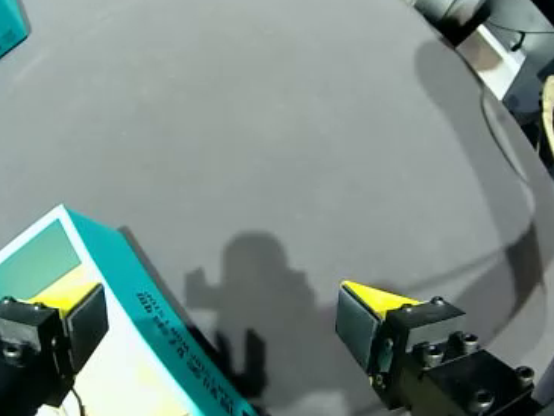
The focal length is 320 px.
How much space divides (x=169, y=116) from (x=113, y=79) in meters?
0.106

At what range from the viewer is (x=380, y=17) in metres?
0.460

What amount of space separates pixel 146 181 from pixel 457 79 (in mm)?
511

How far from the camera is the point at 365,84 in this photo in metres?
0.423

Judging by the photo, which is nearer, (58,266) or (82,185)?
(58,266)

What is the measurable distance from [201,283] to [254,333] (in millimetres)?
81

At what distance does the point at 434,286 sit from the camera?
37.7cm

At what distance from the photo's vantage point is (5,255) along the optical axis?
0.604 ft

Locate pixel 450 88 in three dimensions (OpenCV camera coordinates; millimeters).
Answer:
(291, -184, 448)

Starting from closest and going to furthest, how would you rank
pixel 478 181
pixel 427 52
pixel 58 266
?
pixel 58 266
pixel 478 181
pixel 427 52

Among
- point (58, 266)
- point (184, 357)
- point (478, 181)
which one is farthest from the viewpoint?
point (478, 181)

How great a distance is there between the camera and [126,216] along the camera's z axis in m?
0.340

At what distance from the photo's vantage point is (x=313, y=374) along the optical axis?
0.335m

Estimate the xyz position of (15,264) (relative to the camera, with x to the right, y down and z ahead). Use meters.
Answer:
(-0.216, 0.056, 0.203)

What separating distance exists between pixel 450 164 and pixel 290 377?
351 mm

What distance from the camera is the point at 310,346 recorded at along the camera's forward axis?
1.119ft

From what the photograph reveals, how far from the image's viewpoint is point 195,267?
0.341 metres

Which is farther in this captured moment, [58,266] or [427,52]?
[427,52]

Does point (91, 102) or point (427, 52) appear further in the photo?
point (427, 52)

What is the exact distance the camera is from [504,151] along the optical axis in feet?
1.450

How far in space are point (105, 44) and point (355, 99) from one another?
375 mm

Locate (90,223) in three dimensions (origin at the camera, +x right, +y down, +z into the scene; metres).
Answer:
(-0.163, 0.018, 0.249)

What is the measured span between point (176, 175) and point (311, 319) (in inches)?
8.93
